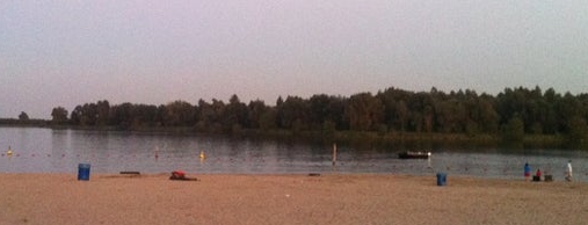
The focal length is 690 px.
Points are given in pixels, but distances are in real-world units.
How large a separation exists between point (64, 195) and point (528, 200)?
1391 cm

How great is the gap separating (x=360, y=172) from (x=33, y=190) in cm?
3053

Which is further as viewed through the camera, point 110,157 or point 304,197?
point 110,157

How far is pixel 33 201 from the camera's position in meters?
18.0

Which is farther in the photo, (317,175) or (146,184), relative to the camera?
(317,175)

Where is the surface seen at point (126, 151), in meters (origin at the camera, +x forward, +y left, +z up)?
(74.17, 18.21, -4.24)

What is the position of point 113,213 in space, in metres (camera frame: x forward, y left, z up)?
(15.68, 4.18, -2.35)

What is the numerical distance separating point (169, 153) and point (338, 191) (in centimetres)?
5057

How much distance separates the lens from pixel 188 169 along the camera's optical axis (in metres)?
48.6

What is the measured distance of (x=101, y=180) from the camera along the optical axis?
27.3 meters

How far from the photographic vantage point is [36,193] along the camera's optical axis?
20506 mm

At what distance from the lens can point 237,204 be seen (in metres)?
18.3

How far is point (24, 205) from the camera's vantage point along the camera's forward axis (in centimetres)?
1677

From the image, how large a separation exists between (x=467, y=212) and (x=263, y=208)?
5.11m

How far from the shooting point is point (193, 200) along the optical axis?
19.2m

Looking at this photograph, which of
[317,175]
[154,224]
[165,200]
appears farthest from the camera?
[317,175]

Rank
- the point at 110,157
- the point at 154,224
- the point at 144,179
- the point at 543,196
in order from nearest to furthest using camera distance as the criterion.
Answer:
the point at 154,224
the point at 543,196
the point at 144,179
the point at 110,157

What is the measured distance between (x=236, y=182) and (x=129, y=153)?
4429 centimetres

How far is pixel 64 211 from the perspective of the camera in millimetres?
15818

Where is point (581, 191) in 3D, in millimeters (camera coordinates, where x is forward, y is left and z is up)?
(27020, -11091, -3075)

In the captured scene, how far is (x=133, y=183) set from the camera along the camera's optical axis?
2537 cm

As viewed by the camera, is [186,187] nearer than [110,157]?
Yes

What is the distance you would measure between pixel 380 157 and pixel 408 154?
4006 mm
